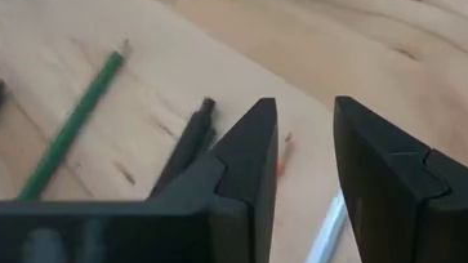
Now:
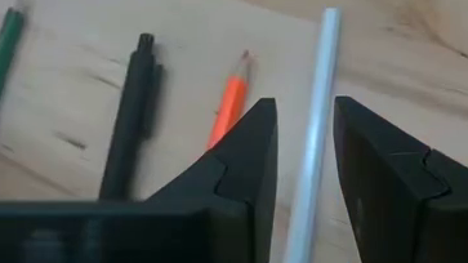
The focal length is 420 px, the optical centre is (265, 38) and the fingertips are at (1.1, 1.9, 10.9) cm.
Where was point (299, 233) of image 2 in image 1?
out of view
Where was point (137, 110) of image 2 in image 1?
[185, 161]
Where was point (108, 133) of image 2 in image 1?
[157, 175]
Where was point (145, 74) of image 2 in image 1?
[199, 133]
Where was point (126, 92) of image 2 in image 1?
[180, 144]
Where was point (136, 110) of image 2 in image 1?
[183, 161]
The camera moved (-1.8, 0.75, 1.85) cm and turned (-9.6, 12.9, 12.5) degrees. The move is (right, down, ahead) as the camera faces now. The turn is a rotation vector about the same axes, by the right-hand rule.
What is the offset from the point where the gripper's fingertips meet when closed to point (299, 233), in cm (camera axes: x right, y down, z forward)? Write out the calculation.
In image 1: out of view, so can't triangulate
Estimated depth ≈ 13.6 cm
Right of the camera = (x - centre x) * depth / focal length = (299 - 265) * 13.6 / 420 = 1.1 cm
Down from the camera = (y - centre y) * depth / focal length = (233 - 38) * 13.6 / 420 = 6.3 cm
From the fingertips = (right, down, depth) - fingertips = (1.1, 6.3, 13.6) - (1.1, 1.9, 10.9) = (0.0, 4.4, 2.7) cm
Would closing now pinch that exact spot? no
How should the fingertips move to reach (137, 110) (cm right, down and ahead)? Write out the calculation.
In image 1: (185, 161)
Lens distortion: small
Corrected for the turn = (185, 161) rotated by (9.6, -12.9, -12.5) degrees = (109, 118)
Disparity in x = 109 - 137 = -28 px
Pixels from centre = 109 - 265 = -156 px
Depth = (focal length * move right - pixels from centre * move ahead) / disparity = (420 * (-1.8) - (-156) * 1.85) / (-28) = (-756 - (-288.6)) / (-28) = -467.4 / (-28) = 16.7 cm
Right of the camera = (x - centre x) * depth / focal length = (137 - 265) * 16.7 / 420 = -5.1 cm
Down from the camera = (y - centre y) * depth / focal length = (110 - 38) * 16.7 / 420 = 2.9 cm
From the fingertips = (right, down, depth) - fingertips = (-5.1, 2.9, 16.7) - (1.1, 1.9, 10.9) = (-6.2, 1.0, 5.8) cm
Would closing now pinch that exact spot? no
